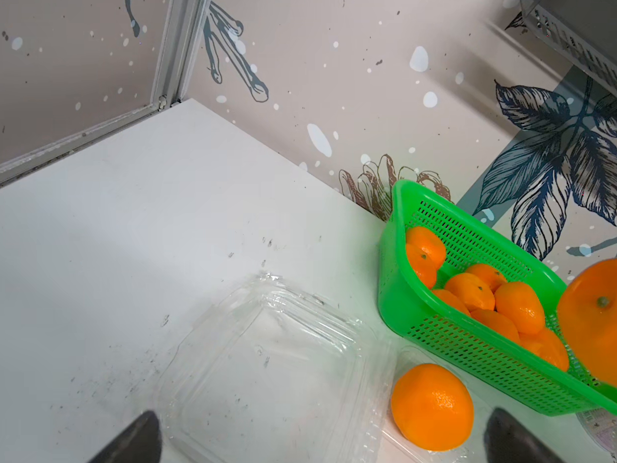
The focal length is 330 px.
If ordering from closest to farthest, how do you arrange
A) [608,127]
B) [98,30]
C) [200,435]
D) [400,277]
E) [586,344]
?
[586,344], [200,435], [400,277], [98,30], [608,127]

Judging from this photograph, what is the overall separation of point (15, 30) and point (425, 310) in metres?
0.489

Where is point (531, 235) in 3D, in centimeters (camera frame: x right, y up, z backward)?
(42.8, -0.7, -62.5)

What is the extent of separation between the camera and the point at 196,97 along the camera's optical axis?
62.1 centimetres

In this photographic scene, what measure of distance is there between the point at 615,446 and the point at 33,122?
2.869 feet

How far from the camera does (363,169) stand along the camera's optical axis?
627mm

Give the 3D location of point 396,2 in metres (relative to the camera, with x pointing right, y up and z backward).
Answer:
(0.131, 0.316, -0.492)

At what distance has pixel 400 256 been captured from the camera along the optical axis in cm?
37.9

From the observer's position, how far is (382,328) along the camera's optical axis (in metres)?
0.426

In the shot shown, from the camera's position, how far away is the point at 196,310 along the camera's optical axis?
32.3 centimetres

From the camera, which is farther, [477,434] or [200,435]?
[477,434]

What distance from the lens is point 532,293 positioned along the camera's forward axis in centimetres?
48.2

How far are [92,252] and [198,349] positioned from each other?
0.425ft

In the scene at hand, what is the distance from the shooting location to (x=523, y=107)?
525 mm

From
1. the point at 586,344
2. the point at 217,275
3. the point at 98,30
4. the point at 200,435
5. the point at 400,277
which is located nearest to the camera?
the point at 586,344

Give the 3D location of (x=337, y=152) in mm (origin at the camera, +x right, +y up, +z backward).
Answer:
(55, 137, -621)

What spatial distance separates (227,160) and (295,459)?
1.261 feet

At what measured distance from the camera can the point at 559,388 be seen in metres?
0.396

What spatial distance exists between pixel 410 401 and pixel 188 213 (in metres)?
0.306

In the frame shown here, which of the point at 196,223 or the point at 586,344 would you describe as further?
the point at 196,223

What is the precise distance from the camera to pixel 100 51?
43.8 cm

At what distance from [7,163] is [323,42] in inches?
17.57
